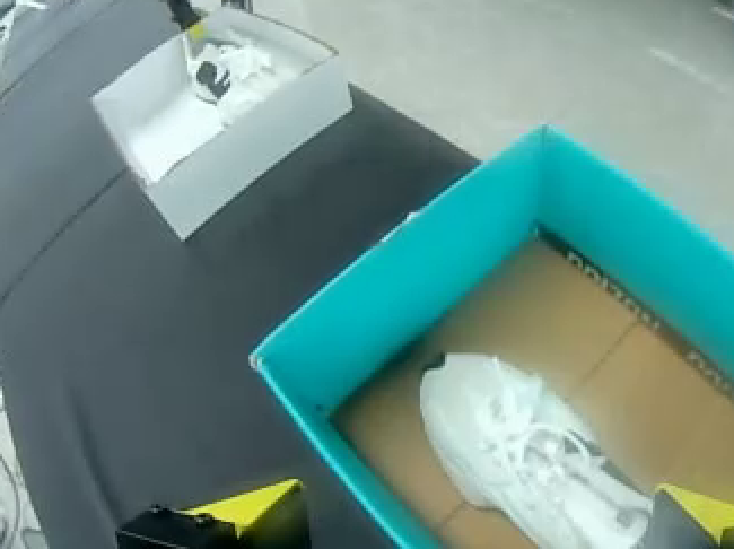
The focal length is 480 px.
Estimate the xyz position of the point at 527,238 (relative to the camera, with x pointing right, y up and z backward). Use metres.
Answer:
(0.159, 0.038, -0.460)

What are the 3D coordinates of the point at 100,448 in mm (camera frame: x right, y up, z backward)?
(-322, -184, -467)

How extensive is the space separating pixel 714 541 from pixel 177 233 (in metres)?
0.608

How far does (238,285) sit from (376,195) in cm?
18.7

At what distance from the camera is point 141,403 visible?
48.2 centimetres

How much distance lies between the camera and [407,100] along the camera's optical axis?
185.7 centimetres

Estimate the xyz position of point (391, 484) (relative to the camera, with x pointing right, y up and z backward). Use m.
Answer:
(0.015, -0.175, -0.375)

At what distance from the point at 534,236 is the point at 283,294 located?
0.269m

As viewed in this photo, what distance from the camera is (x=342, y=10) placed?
96.67 inches

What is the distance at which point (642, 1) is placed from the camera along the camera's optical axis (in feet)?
6.735

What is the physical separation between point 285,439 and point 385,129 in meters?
0.399

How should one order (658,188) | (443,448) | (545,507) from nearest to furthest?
(545,507) → (443,448) → (658,188)

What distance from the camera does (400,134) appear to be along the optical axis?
0.599 m

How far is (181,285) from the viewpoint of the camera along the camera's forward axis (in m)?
0.550

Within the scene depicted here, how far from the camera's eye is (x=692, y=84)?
64.00 inches

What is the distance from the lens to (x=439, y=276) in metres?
0.395

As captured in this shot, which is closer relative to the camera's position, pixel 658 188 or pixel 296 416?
pixel 296 416

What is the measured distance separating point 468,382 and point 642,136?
5.323ft

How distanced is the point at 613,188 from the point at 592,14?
91.42 inches

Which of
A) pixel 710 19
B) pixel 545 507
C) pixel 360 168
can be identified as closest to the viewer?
pixel 545 507

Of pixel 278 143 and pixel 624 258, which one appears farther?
pixel 278 143

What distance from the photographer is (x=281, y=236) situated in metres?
0.551

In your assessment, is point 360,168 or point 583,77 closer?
point 360,168
